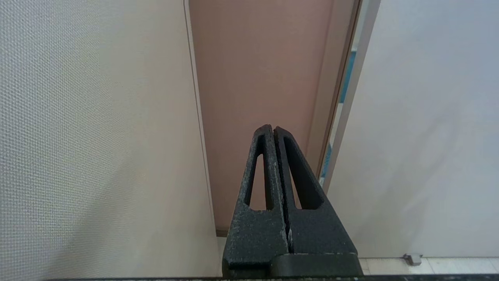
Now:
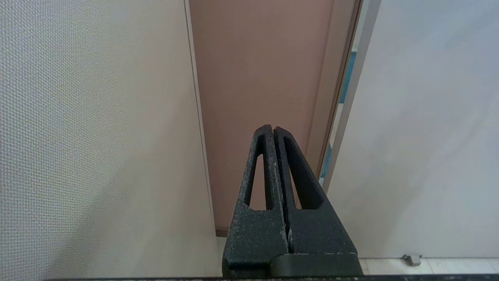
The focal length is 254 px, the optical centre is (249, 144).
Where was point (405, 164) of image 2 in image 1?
[405, 163]
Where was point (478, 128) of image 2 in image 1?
[479, 127]
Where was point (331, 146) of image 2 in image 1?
[331, 145]
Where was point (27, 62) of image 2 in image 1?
[26, 63]
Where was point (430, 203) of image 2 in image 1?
[431, 203]
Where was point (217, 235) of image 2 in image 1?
[218, 235]
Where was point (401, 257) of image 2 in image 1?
[402, 257]
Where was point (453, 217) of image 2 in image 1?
[453, 216]
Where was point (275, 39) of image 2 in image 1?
[275, 39]
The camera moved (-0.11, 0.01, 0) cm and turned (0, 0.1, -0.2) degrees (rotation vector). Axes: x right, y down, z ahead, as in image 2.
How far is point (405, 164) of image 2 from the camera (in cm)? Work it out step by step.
In image 1: (405, 163)
Lens distortion: small
Without the rotation = (405, 163) rotated by (0, -0.1, 0.2) degrees = (404, 164)
Disparity in x = 404 − 405 = -1 px, too small to triangulate
Estimated depth ≈ 58.5 cm
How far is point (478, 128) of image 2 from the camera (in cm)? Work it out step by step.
In image 1: (479, 127)
Lens distortion: small
Without the rotation = (479, 127) rotated by (0, -0.1, 0.2) degrees = (478, 128)
Disparity in x = 478 − 478 = 0 px, too small to triangulate
Estimated depth ≈ 51.5 cm
